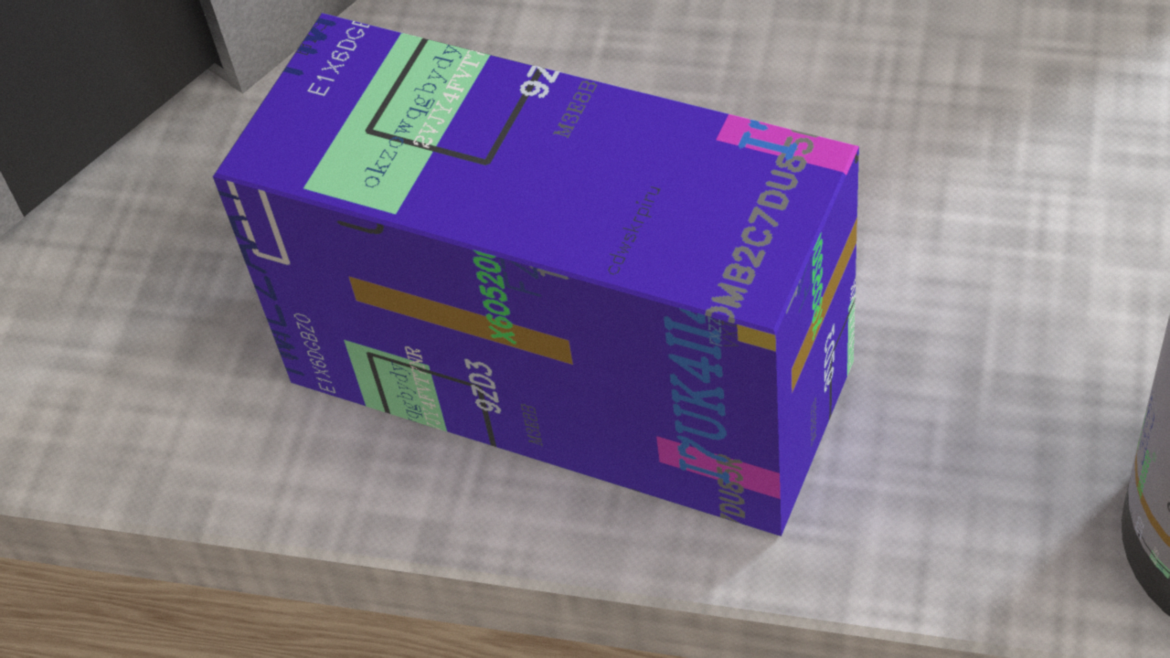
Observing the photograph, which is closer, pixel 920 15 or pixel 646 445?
pixel 646 445

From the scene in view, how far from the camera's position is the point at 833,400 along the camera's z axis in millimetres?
522

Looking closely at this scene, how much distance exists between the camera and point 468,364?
0.499 meters

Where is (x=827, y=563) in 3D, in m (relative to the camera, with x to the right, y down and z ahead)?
(0.061, 0.059, 0.500)

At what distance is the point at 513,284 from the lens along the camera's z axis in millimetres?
461

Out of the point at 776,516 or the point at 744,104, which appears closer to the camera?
the point at 776,516

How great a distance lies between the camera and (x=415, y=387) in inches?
20.51

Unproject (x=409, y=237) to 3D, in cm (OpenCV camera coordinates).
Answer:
(-4.1, -2.1, 46.2)

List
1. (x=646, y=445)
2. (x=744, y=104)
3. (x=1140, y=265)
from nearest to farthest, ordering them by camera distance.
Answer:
1. (x=646, y=445)
2. (x=1140, y=265)
3. (x=744, y=104)

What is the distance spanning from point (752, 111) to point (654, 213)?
14.5cm

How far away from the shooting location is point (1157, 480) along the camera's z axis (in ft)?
1.493

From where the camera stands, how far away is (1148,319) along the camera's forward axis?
53.4 cm

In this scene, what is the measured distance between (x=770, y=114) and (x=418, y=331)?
5.90 inches

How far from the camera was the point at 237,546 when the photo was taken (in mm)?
522

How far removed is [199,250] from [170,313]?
0.023m

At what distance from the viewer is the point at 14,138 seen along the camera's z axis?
1.860ft

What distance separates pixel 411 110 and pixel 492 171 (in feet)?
0.096

